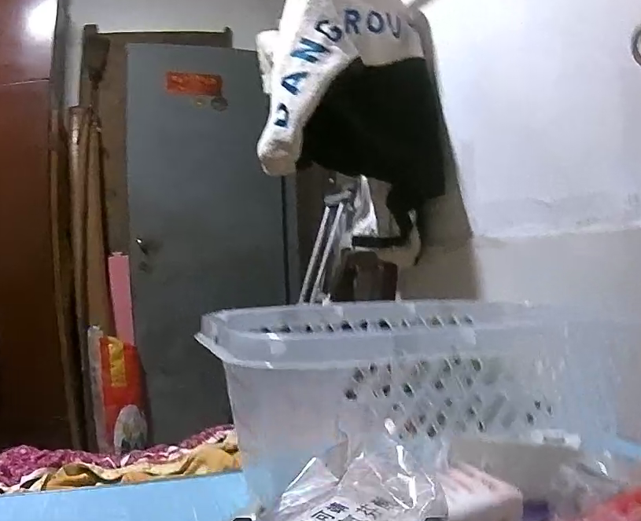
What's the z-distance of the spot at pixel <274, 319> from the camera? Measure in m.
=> 0.454m
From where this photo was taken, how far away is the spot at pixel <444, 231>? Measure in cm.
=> 154.8cm
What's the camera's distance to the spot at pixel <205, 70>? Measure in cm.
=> 283.3cm
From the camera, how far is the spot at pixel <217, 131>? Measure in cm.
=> 284.8cm
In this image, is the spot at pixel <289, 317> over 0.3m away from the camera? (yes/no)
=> Yes
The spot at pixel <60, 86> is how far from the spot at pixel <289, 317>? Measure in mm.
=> 2579mm
